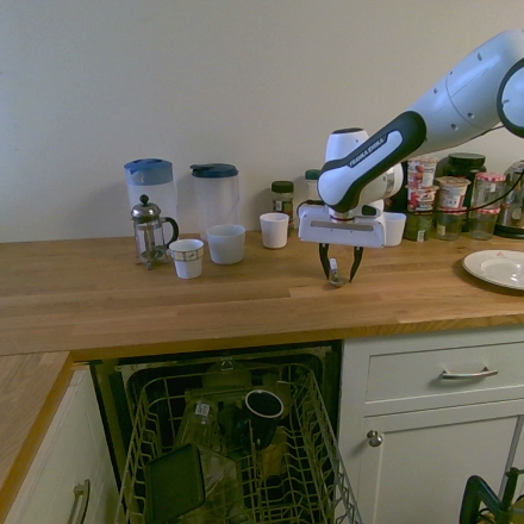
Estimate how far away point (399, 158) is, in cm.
77.3
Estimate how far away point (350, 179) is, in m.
0.85
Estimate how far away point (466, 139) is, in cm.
74.7
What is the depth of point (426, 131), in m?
0.74
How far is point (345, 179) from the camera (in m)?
0.85
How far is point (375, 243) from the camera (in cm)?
106.1
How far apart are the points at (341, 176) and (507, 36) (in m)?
0.33
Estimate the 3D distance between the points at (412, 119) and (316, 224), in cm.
38.4
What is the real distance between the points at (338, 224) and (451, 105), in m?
0.40
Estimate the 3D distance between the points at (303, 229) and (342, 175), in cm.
25.3
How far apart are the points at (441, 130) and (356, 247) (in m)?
0.39
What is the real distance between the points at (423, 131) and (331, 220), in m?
0.36
